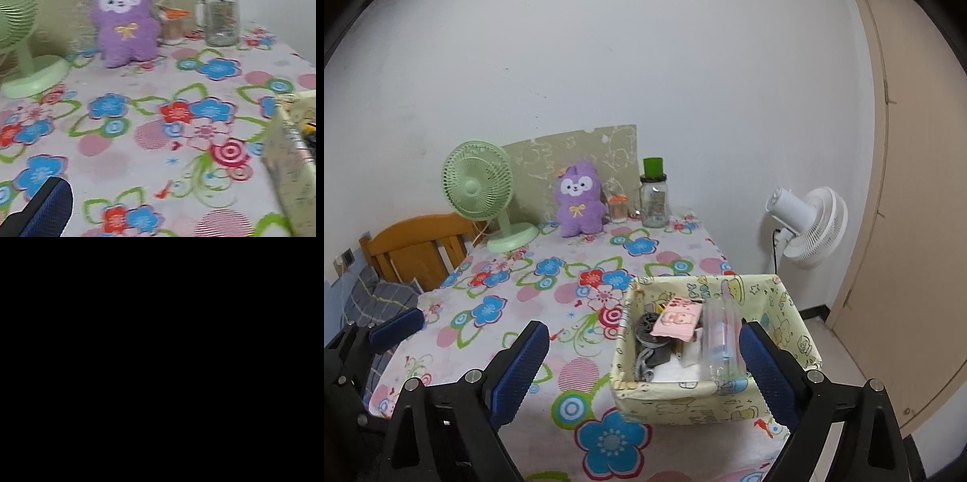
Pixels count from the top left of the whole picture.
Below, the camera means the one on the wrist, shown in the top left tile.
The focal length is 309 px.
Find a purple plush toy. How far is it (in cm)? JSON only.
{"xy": [125, 23], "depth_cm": 61.3}
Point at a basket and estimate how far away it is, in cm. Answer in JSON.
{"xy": [290, 183], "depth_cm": 26.4}
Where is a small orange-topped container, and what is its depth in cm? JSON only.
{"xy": [174, 23], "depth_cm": 68.3}
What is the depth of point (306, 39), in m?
0.896
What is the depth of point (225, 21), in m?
0.651
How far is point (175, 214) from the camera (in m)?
0.312
